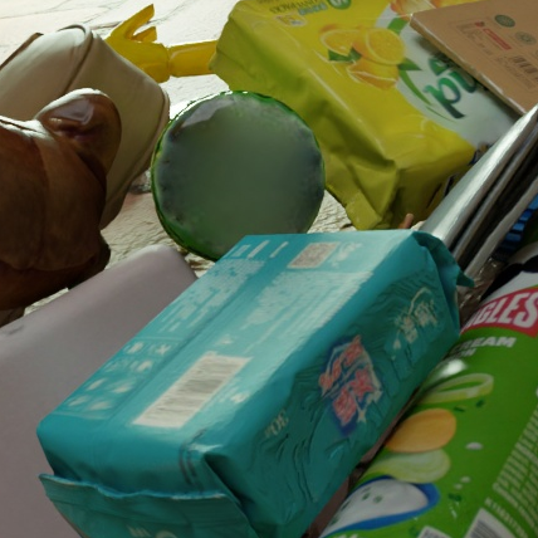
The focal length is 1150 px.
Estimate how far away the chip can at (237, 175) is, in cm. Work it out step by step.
Edges: (149, 173), (324, 173)
Physical span parallel to the image plane ≈ 8.5 cm
Apparent span = 324 - 149 = 175 px
Distance from the camera = focal length × physical span / apparent span = 1150 × 8.5 / 175 = 55.9 cm
